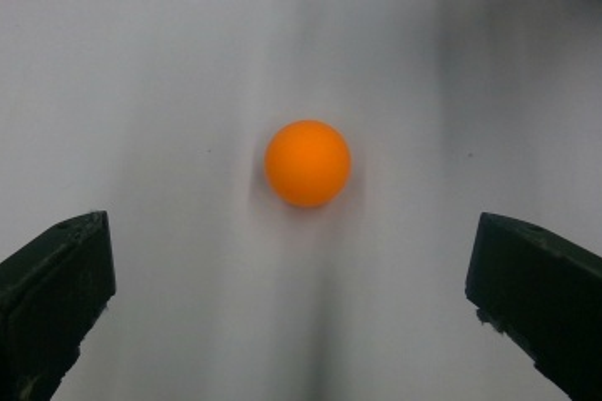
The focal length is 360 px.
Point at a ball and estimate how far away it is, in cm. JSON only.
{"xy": [308, 164], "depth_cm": 15.7}
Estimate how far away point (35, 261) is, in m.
0.064
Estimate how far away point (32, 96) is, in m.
0.241
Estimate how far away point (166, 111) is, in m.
0.220
